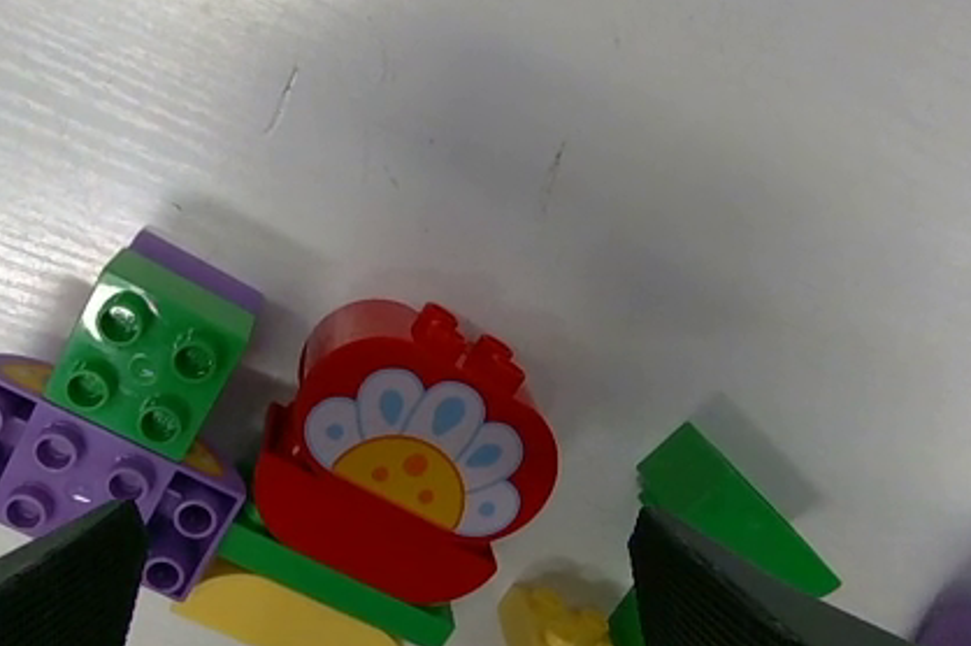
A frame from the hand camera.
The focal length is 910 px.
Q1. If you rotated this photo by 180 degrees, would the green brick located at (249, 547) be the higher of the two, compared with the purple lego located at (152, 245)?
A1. Yes.

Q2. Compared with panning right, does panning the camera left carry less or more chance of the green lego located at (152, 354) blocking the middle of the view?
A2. More.

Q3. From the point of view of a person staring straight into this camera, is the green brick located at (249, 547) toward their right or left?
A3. Right.

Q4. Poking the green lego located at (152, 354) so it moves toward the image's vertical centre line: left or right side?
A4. Left.

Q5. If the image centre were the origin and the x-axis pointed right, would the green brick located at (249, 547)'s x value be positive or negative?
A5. Negative.

